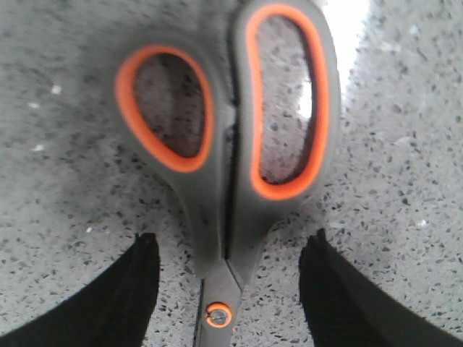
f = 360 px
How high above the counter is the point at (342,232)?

0.000 m

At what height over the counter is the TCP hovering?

0.028 m

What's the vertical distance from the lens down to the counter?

0.130 m

